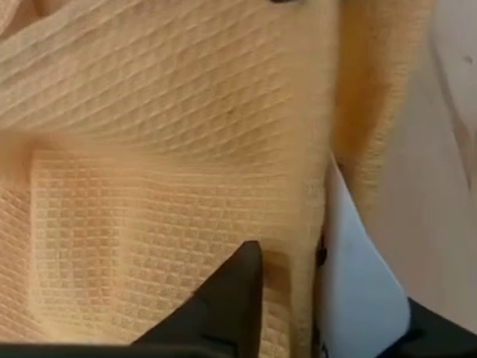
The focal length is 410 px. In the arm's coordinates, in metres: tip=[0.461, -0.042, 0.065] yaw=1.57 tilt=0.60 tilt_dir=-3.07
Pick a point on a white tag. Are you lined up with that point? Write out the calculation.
White tag: pixel (353, 305)
Where the gripper would land if lowered straight down: (285, 267)
Gap right in the image ≈ 0.011 m
Gap up in the image ≈ -0.010 m
Image right, in the arm's axes = (cos(yaw), sin(yaw)) = (cos(1.57), sin(1.57)) = (0.001, 1.000)
Image up, in the arm's axes = (-sin(yaw), cos(yaw)) = (-1.000, 0.001)
Move = gap right × image right + gap up × image up = 0.011 × (0.001, 1.000) + (-0.010) × (-1.000, 0.001) = (0.010, 0.011) m
Target = tip + move = (0.461, -0.042) + (0.010, 0.011) = (0.471, -0.031) m
Distance to move = √(0.010² + 0.011²) = 0.015 m
Lined up (within 0.02 m)? 0.015 < 0.02, so yes
